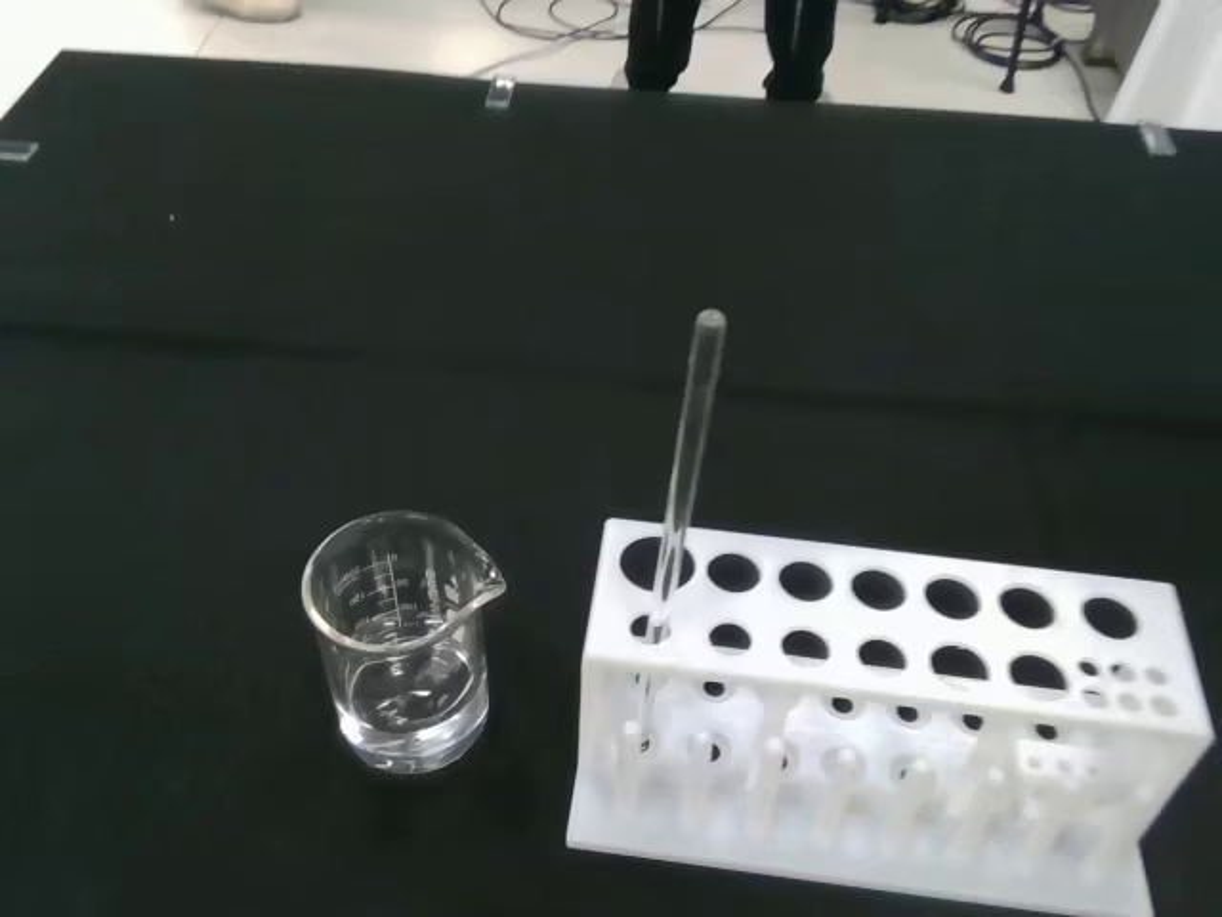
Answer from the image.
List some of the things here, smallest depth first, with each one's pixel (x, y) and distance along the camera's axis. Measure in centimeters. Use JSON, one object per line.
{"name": "glass stirring rod", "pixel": [711, 327], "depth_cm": 32.4}
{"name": "white test tube rack", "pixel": [984, 732], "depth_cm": 43.7}
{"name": "clear glass beaker", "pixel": [392, 600], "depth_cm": 49.8}
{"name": "black cable", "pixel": [568, 31], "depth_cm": 262.4}
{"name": "black cable", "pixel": [990, 37], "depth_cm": 263.4}

